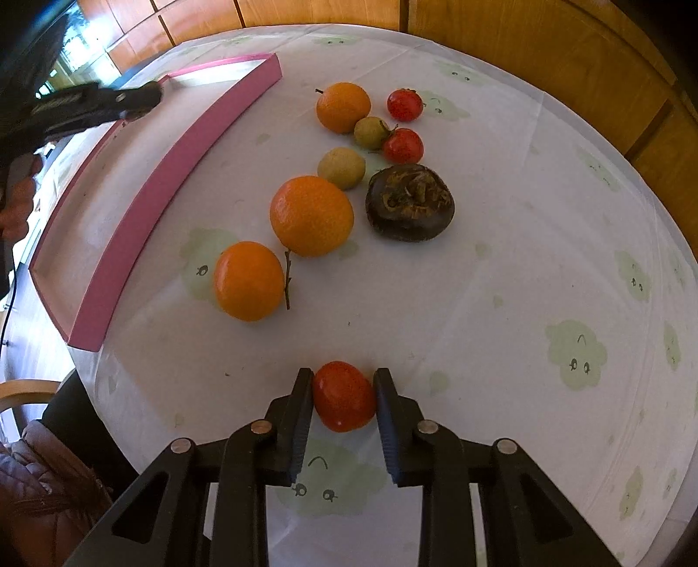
Could you estimate how far the small red fruit @ (343, 394) is from the camera (inches)? Number only.
4.2
Point to the tablecloth, then give the depth in inches.
(501, 279), 5.4 in
Guess how far the spot at (413, 158) is from the lens. Use inches. Number only.
5.8
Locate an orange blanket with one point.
no orange blanket in this image
Tell me the distance from the viewpoint to the spot at (227, 388). Use inches. Number only.
5.0
